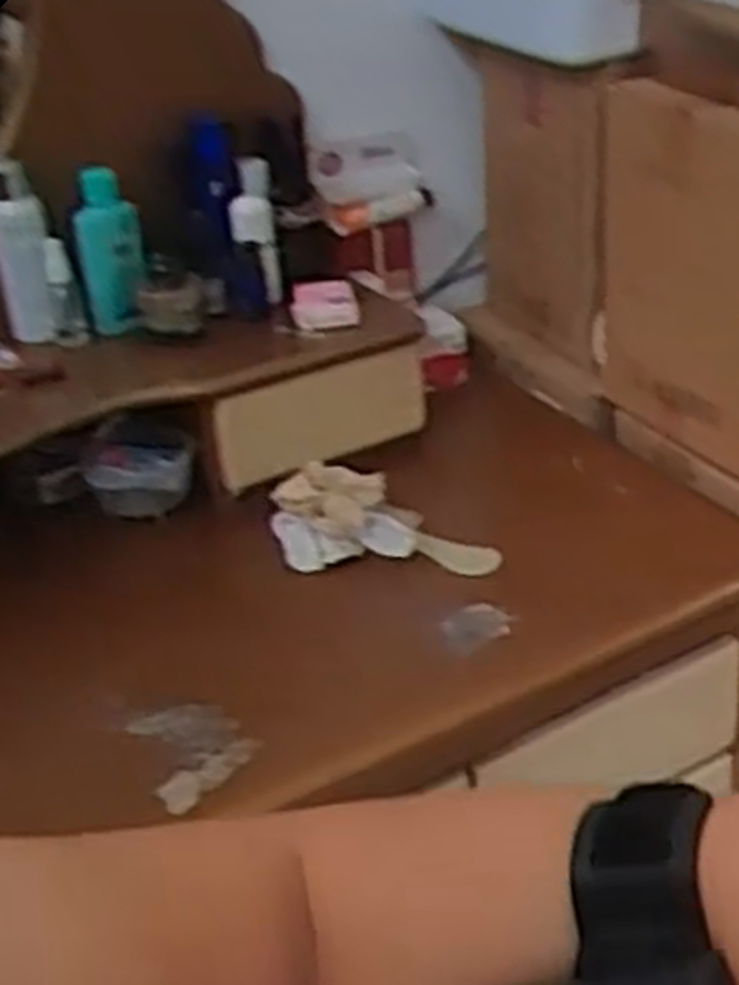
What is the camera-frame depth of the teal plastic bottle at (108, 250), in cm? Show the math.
Opposite edges: (96, 165), (121, 335)
Actual span across the line of sight ≈ 15.5 cm
Apparent span = √((121 - 96)² + (335 - 165)²) = 172 px
Focal length ≈ 1370 px
Depth = focal length × actual span / apparent span = 1370 × 15.5 / 172 = 123.5 cm
